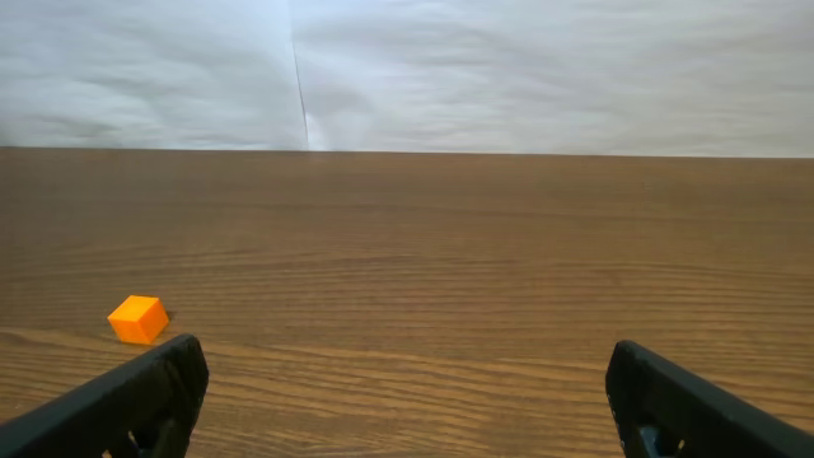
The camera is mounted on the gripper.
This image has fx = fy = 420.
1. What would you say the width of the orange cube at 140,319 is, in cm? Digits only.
4.2
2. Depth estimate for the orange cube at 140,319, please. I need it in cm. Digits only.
31.5
